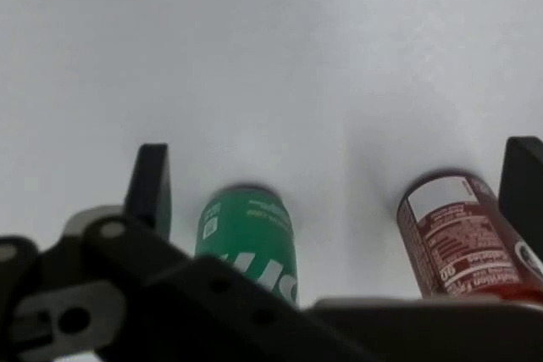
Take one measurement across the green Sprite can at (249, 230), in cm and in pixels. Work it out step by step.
Real size: about 5.8 cm
Opposite edges: (204, 208), (294, 253)
Apparent size = sqrt((294 - 204)^2 + (253 - 208)^2) = 101 px
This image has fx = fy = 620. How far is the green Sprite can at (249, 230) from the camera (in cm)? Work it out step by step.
Depth = focal length * real size / apparent size = 620 * 5.8 / 101 = 35.6 cm
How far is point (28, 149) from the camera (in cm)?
35.8
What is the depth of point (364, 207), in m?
0.37
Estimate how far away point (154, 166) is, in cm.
14.2
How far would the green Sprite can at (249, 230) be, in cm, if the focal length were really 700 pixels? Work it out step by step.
Depth = focal length * real size / apparent size = 700 * 5.8 / 101 = 40.2 cm
